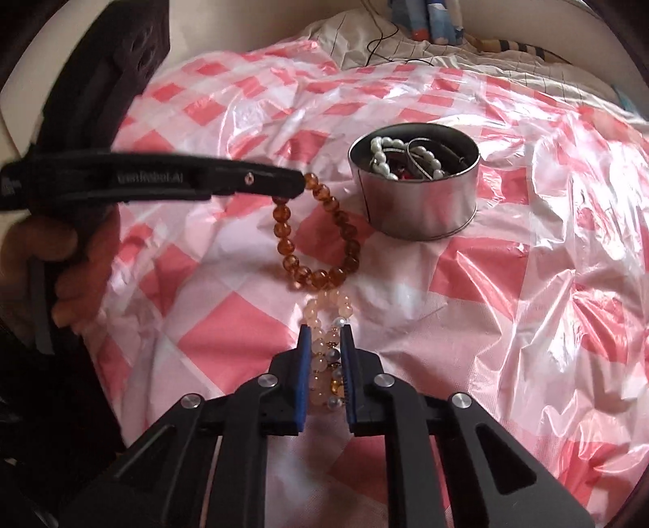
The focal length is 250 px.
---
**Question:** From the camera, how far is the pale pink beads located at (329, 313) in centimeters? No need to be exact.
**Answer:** Approximately 14 cm

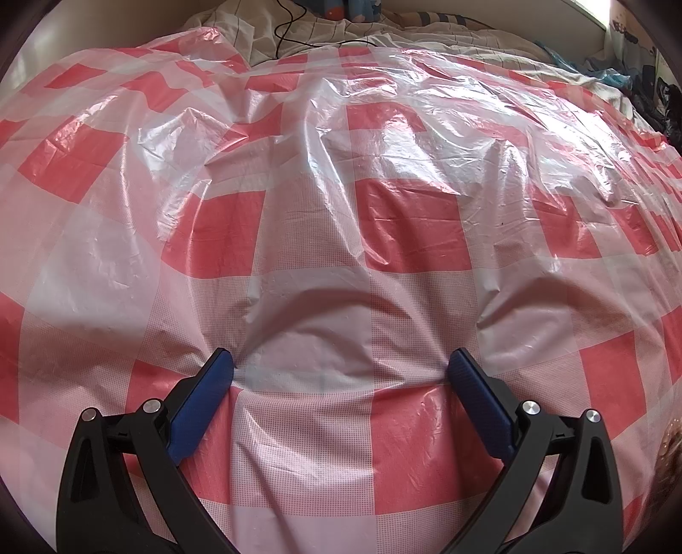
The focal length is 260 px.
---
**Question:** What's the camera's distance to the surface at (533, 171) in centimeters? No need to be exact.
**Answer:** Approximately 14 cm

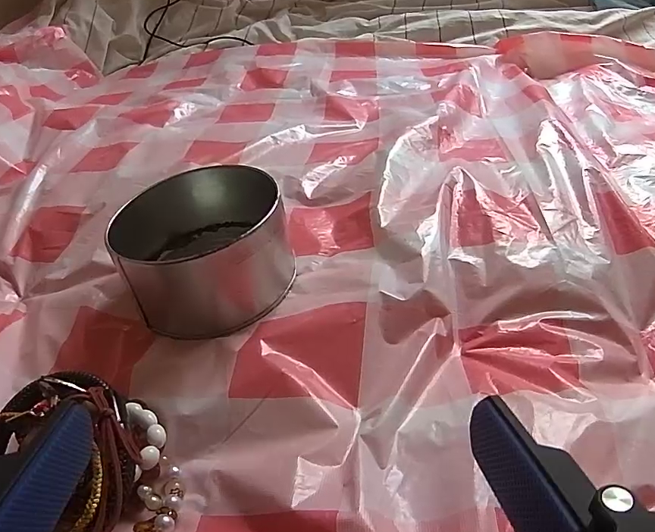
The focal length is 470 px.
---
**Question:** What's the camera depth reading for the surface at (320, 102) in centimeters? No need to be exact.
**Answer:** Approximately 48 cm

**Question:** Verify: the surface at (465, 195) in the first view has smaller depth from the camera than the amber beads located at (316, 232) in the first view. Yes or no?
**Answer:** Yes

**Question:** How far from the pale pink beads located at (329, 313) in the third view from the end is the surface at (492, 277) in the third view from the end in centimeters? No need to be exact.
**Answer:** Approximately 10 cm

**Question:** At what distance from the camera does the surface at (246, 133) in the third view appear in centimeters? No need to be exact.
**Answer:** Approximately 43 cm

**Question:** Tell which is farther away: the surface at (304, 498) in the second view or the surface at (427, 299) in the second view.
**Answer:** The surface at (427, 299) in the second view

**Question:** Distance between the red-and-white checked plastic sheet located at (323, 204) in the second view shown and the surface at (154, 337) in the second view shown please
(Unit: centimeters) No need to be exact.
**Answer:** Approximately 10 cm

